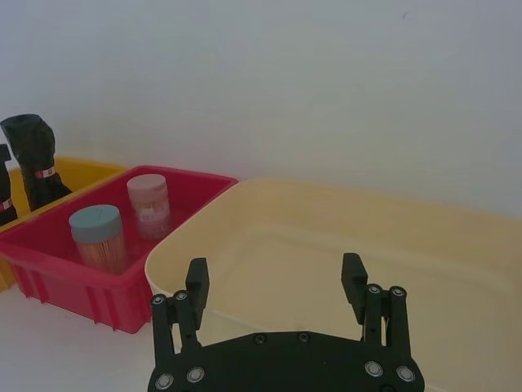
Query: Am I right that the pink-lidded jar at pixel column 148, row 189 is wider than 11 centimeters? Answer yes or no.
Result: No.
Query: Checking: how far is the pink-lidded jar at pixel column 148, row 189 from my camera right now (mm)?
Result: 408 millimeters.
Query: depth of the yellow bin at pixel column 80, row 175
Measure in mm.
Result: 536 millimeters.
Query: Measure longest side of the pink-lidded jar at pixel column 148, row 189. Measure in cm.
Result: 8.8 centimeters.
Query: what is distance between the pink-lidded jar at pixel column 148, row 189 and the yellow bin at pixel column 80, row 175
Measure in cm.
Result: 20.7 centimeters.
